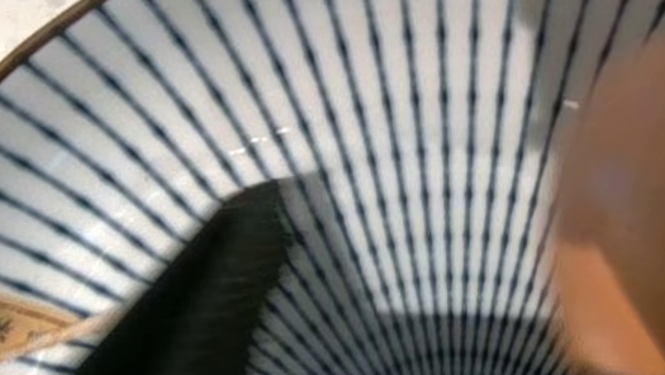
Check whether the distance from the camera to the spot at pixel [41, 37] is below 5 cm.
Answer: No.
how far the blue-striped bowl near [53, 183] from the spot at pixel [39, 146]
(Unit: centimetres)
Answer: 0.6 cm.
How far does the camera sit from the blue-striped bowl near [53, 183] in centimetres?
Answer: 12.6 cm.
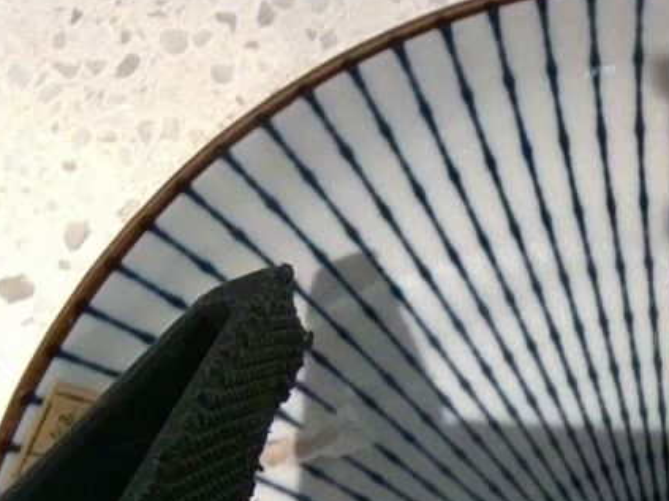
Check whether the distance from the camera to the striped bowl near [462, 212] is below 26 cm.
Answer: Yes.
how far the spot at pixel [174, 117] from the spot at pixel [593, 308]
(Unit: centimetres)
Answer: 6.7 cm.
How far does the camera sit from the spot at pixel [79, 372] in centimetres?
Answer: 13.4 cm.
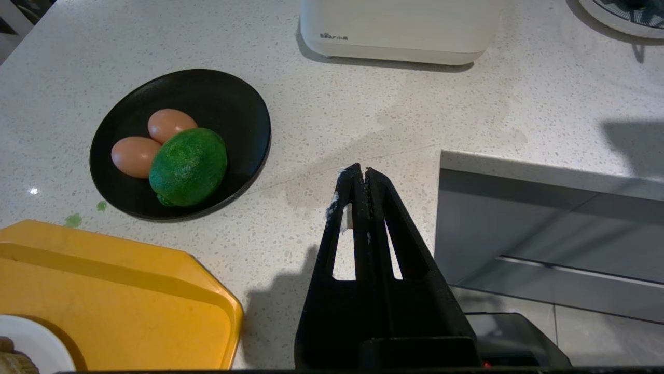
Check whether the distance from the camera to the spot at pixel [412, 158] is below 20 cm.
Answer: No.
how far the yellow tray near [104, 291] from the spot at pixel [312, 124]
(Unit: centimetres)
Answer: 28.1 cm.
How far does the camera sit from the yellow tray near [104, 291] in centimetres?
Answer: 33.0 cm.
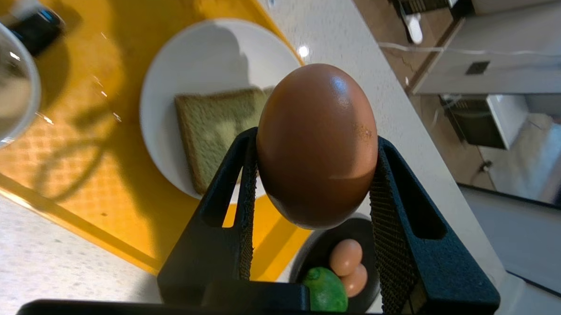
Check whether the distance from the camera to the egg near [318, 144] is below 4 cm.
Answer: No.
how far the egg near [318, 144] from the spot at pixel [478, 206]
(Unit: centimetres)
Answer: 124.5 cm.
How far does the camera sit from the spot at pixel [268, 225] in centimetres?
Answer: 41.1 cm.
